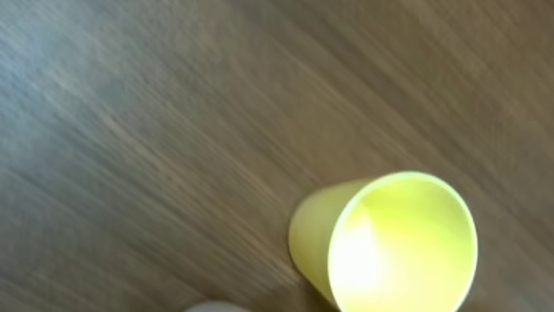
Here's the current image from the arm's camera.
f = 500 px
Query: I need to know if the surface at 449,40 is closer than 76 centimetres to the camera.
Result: yes
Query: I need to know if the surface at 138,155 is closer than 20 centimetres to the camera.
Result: no
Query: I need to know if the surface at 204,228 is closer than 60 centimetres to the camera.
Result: yes
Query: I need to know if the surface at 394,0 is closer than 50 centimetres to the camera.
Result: yes
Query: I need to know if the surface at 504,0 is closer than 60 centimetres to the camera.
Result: yes
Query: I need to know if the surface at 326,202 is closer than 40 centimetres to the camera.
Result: yes
